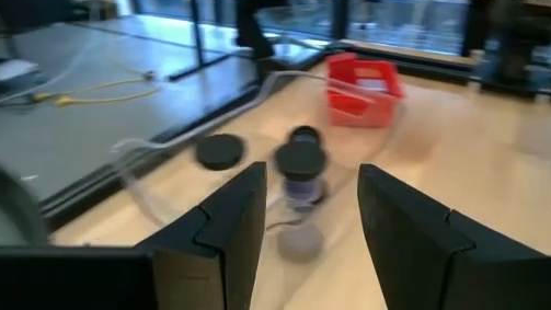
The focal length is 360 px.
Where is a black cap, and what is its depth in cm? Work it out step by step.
Position in the image: (220, 151)
Endpoints: (196, 152), (244, 152)
Span in the image = 244 − 196 = 48 px
Actual span ≈ 4.1 cm
Depth = focal length × actual span ÷ span in the image = 360 × 4.1 ÷ 48 = 30.7 cm
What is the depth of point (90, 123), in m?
2.345
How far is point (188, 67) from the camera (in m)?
3.216
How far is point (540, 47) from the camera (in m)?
0.596
